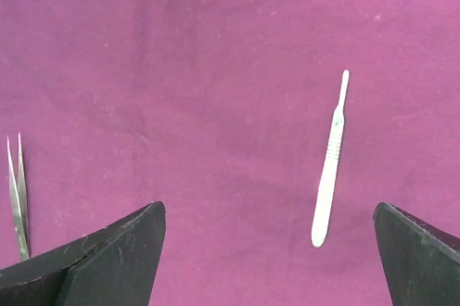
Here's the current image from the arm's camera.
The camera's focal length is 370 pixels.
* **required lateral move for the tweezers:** Left
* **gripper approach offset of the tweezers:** 11.6 centimeters
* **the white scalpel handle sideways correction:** Right: 4.5 centimeters
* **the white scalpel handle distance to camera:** 27.7 centimeters
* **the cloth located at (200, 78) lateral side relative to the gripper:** Left
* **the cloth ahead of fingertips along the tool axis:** 15.4 centimeters
